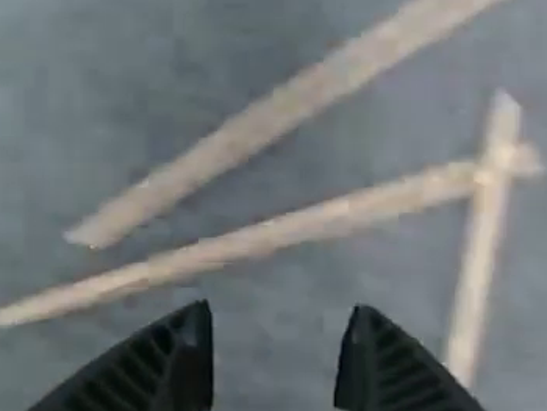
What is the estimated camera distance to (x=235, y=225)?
9.77 inches

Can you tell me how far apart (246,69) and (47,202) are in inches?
3.37

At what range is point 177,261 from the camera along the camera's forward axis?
9.72 inches

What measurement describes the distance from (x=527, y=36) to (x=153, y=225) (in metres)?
0.15

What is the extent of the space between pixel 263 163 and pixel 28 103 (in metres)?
0.09

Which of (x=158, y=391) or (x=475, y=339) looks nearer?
(x=158, y=391)

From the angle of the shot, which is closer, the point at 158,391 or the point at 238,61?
the point at 158,391

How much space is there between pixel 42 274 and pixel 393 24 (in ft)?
0.50

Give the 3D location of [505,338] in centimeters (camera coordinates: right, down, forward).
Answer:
(7.9, 4.5, 24.1)

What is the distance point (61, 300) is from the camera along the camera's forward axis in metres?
0.25

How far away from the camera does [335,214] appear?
24.7cm

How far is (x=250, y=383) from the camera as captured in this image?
24.1 centimetres

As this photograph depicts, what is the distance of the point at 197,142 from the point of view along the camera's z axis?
0.25 meters

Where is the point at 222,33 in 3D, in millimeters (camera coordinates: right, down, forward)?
(-19, -63, 258)

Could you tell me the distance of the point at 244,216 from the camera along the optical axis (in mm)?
249

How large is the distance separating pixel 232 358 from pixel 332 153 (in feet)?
0.26

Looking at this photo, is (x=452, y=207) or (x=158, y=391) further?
(x=452, y=207)

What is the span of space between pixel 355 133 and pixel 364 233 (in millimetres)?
36

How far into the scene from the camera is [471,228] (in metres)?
0.24

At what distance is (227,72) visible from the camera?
25.6 cm

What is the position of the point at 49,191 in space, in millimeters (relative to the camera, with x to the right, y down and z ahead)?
(-80, -5, 251)
